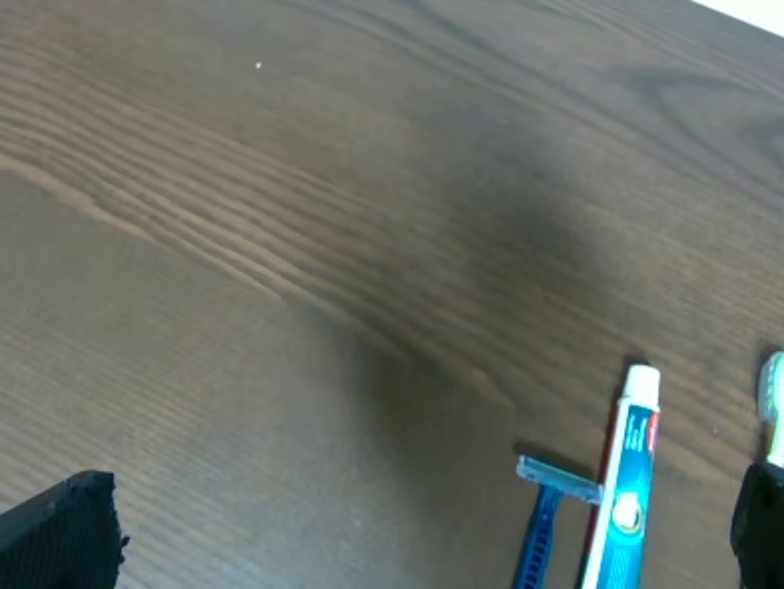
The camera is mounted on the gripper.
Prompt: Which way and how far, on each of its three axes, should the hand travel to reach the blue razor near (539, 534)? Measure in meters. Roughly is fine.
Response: 0.06 m to the right / 0.18 m down / 0.16 m forward.

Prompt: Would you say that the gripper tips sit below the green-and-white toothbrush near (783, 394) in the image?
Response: Yes.

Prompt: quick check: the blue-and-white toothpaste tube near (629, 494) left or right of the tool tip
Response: Right.

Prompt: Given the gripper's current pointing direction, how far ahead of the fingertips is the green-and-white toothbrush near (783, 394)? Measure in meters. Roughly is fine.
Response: 0.21 m.

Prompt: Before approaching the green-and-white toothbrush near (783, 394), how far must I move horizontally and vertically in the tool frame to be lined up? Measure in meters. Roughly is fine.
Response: 0.20 m to the right / 0.14 m down.

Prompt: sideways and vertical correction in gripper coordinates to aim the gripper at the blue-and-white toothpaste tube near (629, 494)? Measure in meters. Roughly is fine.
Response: 0.11 m to the right / 0.16 m down.

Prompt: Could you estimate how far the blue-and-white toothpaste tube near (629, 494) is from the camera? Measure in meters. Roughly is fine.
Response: 0.32 m.

